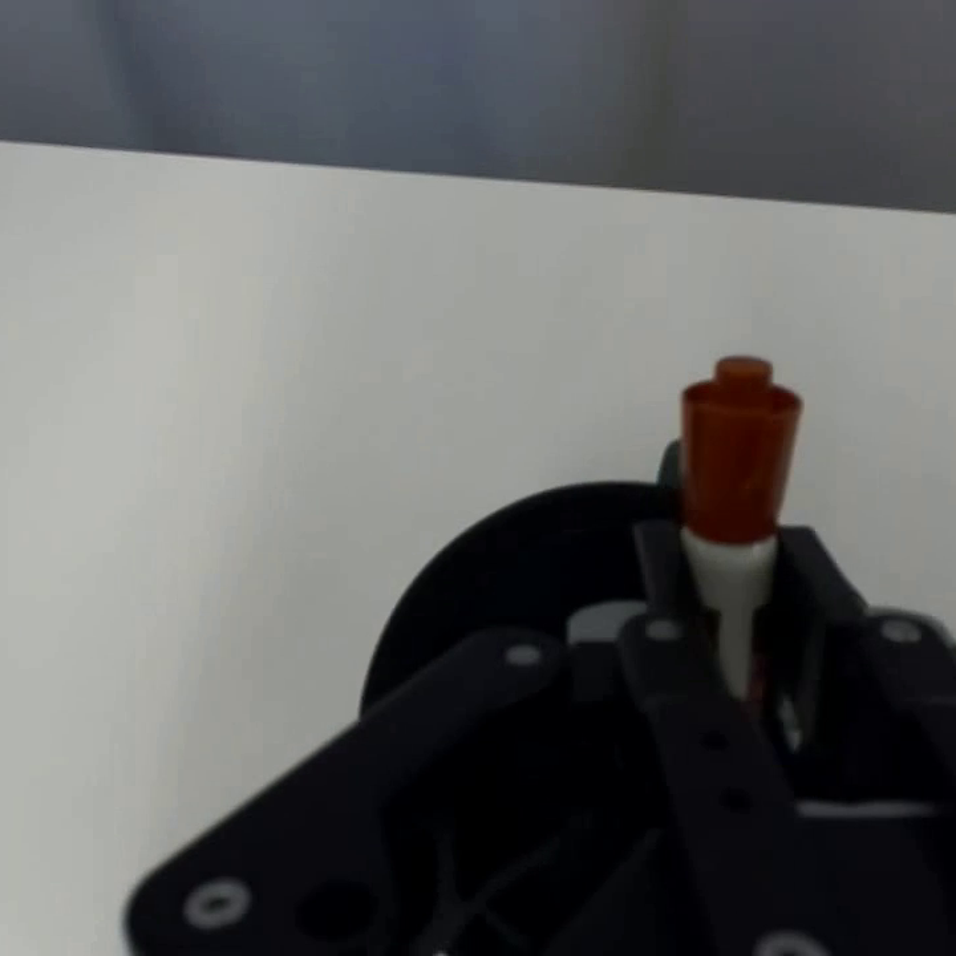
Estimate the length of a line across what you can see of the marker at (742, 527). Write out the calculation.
Actual size ~ 1.5 cm
Edges: (682, 519), (775, 532)
Size in pixels = sqrt((775 - 682)**2 + (532 - 519)**2) = 94 px
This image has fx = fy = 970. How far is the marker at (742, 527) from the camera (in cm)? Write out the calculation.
Distance from the camera = focal length * actual size / size in pixels = 970 * 1.5 / 94 = 15.5 cm
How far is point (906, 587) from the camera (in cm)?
28.9
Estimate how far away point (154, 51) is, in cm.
102.2
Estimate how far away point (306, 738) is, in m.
0.263
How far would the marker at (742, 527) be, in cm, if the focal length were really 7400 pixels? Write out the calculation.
Distance from the camera = focal length * actual size / size in pixels = 7400 * 1.5 / 94 = 118.1 cm
